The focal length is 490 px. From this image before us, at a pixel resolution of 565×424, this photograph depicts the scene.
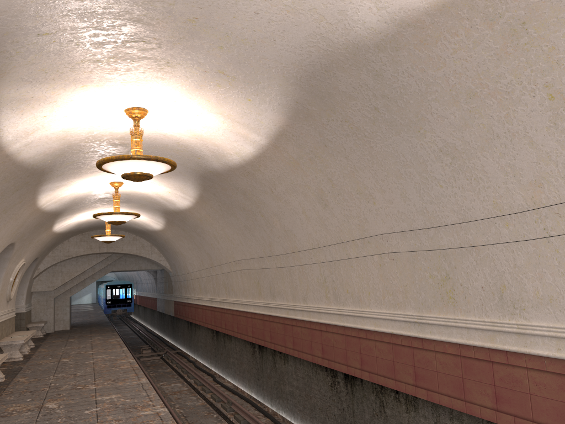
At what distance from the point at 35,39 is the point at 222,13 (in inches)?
61.5

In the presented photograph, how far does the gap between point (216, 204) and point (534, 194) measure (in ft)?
23.9

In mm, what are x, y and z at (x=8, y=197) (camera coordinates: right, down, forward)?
(-4509, -240, 8037)

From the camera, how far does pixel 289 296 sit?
29.5 feet

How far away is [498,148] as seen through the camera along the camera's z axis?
12.9ft

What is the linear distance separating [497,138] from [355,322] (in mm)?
3688

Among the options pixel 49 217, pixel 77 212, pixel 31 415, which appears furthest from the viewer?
pixel 77 212

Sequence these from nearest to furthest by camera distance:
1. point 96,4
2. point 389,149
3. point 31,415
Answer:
point 96,4 < point 389,149 < point 31,415

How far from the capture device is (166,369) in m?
16.6

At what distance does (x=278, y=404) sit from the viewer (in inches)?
389

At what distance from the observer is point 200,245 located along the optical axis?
46.1ft

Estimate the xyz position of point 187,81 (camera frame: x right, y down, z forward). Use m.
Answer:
(-1.08, -1.48, 5.57)

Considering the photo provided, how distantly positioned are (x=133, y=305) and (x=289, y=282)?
3125cm

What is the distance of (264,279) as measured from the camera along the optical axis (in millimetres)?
10156

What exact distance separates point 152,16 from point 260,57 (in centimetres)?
109

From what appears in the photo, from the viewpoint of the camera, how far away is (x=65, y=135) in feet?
22.4

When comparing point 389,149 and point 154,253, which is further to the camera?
point 154,253

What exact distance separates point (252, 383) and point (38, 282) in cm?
1204

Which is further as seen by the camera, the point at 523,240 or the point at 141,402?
the point at 141,402

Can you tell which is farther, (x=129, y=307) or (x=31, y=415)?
(x=129, y=307)

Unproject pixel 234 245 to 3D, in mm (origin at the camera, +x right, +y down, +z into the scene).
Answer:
(-1098, 768, 11257)

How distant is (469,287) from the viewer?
4.75 meters

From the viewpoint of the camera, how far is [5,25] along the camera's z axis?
3.68 meters
